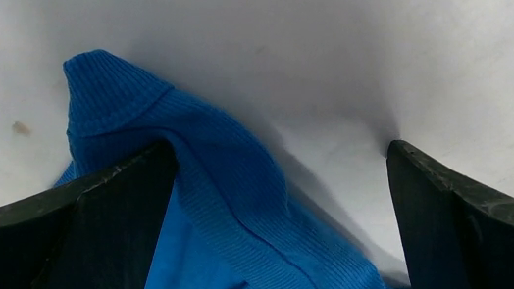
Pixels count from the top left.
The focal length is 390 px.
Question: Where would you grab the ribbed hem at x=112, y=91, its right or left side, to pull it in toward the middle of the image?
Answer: right

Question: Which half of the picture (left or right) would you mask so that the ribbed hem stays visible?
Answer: right

